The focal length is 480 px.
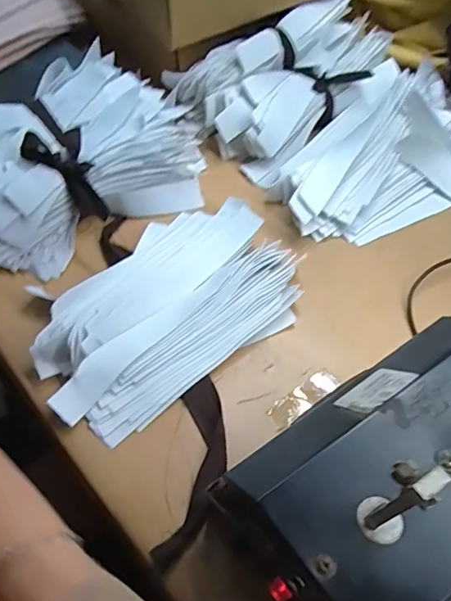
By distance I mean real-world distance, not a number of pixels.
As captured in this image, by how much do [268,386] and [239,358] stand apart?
0.038m

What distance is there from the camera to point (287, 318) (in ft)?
1.517

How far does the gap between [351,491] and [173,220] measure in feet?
1.220

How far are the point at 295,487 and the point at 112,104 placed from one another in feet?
1.523

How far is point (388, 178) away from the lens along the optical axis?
1.817 ft

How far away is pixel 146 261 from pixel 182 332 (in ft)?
0.275

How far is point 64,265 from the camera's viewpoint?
1.614ft

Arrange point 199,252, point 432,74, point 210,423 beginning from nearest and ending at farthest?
point 210,423
point 199,252
point 432,74

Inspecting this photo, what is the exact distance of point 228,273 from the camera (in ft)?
1.548

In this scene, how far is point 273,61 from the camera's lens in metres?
0.611

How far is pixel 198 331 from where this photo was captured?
0.443m

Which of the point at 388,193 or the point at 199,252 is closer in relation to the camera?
the point at 199,252

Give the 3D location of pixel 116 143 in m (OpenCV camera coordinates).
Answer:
(-0.115, -0.159, 0.506)

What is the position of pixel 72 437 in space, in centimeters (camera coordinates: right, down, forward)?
(-13.3, 11.9, 39.4)

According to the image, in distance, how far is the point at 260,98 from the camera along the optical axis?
0.567 metres

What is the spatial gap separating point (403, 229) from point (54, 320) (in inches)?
14.83

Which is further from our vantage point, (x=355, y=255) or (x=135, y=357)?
(x=355, y=255)

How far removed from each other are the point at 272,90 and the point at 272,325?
0.284 m

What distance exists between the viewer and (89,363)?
1.357ft

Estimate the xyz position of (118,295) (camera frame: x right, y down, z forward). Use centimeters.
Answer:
(-10.1, -0.4, 43.8)

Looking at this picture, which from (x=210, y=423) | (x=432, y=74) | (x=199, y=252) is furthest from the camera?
(x=432, y=74)

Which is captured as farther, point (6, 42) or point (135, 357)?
point (6, 42)

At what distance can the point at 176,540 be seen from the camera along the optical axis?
34.4 centimetres
